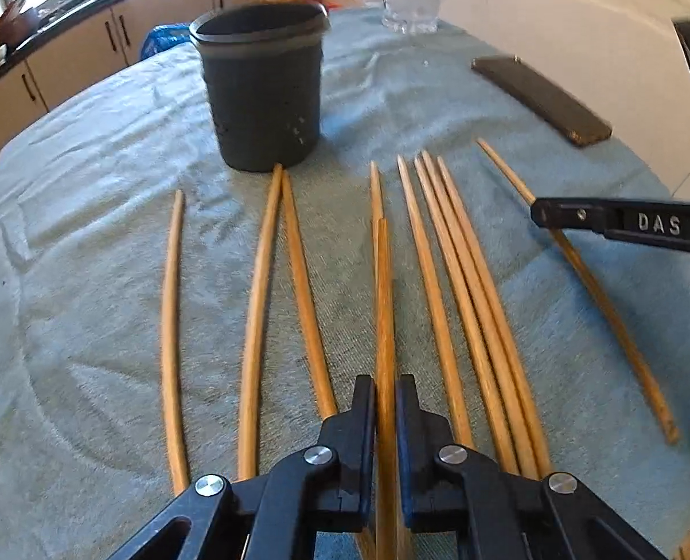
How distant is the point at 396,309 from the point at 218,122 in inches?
6.37

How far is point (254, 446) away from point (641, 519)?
20.8 cm

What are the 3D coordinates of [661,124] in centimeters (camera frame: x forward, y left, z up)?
(29.6, -41.7, 22.2)

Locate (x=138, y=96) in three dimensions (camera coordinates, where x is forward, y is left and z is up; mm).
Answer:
(311, 240, 207)

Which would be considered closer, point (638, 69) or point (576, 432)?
point (576, 432)

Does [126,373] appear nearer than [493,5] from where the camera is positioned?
Yes

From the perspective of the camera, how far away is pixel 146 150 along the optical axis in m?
0.252

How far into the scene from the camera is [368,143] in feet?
0.805

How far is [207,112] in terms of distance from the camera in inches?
10.86

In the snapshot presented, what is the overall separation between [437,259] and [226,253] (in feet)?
0.392

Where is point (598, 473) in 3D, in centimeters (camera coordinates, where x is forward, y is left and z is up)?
(12.4, -12.5, -9.8)

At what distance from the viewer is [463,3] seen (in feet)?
1.643

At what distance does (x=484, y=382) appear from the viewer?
0.493 feet

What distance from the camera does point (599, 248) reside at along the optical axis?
196 millimetres

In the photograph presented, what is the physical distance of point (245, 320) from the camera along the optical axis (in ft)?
0.567

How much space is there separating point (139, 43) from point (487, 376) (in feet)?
4.761

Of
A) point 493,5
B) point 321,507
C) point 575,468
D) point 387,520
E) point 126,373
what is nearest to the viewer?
point 321,507

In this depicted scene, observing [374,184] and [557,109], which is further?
[557,109]

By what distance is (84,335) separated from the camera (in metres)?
0.167

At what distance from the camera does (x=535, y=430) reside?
136 millimetres

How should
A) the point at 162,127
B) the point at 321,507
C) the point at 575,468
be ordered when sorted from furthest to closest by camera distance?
the point at 162,127 → the point at 575,468 → the point at 321,507

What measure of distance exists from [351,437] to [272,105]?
0.180 m

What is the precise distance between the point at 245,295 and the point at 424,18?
0.447m
